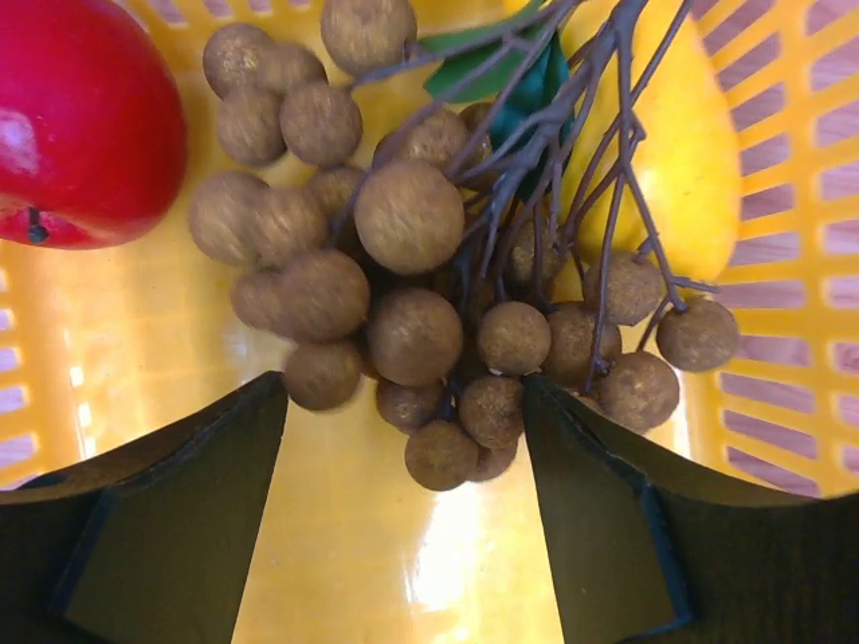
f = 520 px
1. If the yellow fruit at (687, 160) were pushed sideways until it fit snugly against the red fruit at (94, 146), which way would it travel in the photo, left or right? Answer in JSON.
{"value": "left"}
2. If a reach ended at the yellow fruit at (687, 160) instead of the red fruit at (94, 146), which way must the arm go to fix it, right or left? Answer in JSON.
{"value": "left"}
